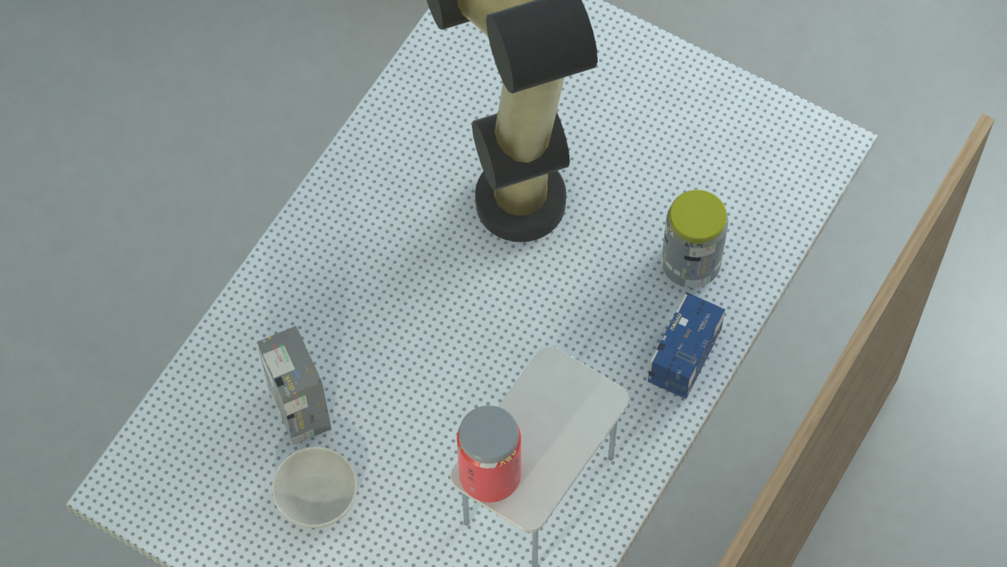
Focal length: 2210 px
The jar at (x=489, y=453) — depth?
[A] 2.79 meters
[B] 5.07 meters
A
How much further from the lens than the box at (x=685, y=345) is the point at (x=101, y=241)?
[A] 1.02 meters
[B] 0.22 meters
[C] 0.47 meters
A
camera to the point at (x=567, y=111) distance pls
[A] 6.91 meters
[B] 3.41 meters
B
